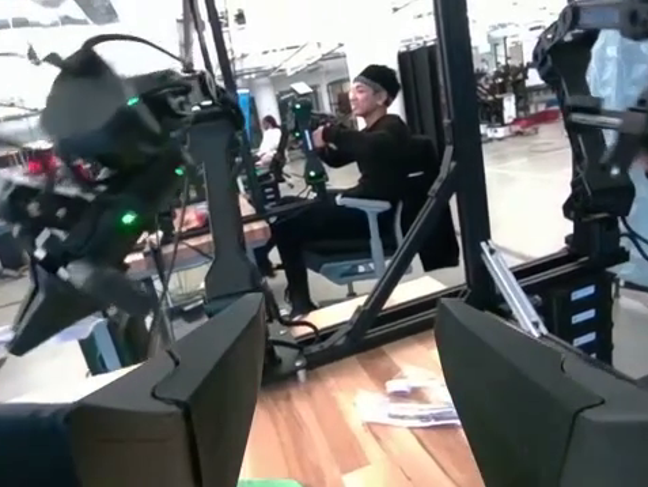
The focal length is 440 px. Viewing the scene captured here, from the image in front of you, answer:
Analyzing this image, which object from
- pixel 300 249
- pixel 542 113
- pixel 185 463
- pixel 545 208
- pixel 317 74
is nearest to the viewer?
pixel 185 463

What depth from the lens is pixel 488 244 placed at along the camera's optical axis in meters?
0.66

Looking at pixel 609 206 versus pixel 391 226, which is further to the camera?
pixel 391 226

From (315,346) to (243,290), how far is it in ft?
0.49

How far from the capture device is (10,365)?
113.87 inches

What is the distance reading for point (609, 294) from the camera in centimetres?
73.6

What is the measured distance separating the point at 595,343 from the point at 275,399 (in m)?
0.56

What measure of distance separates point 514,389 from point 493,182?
4.98 metres

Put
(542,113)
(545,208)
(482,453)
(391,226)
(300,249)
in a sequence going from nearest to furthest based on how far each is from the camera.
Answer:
(482,453), (391,226), (300,249), (545,208), (542,113)

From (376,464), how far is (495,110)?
480.7 centimetres

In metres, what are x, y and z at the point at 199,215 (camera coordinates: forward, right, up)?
(1.615, -0.462, 0.102)

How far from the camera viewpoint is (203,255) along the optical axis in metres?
1.51

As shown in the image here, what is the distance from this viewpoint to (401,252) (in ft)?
2.09

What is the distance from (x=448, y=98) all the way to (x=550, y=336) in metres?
0.35

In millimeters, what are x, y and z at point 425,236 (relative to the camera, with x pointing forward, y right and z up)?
(636, 146, 11)

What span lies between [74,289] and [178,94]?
0.618 feet

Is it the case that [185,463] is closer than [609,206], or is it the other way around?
[185,463]

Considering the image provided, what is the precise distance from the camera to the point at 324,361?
0.63 m

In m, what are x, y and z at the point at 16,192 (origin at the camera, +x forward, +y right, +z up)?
(0.304, -0.217, 0.036)

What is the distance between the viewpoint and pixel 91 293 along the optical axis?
0.971 feet

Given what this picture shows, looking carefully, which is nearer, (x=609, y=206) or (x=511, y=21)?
(x=609, y=206)

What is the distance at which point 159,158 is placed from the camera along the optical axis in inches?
14.16

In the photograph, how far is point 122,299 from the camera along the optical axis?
0.31 metres
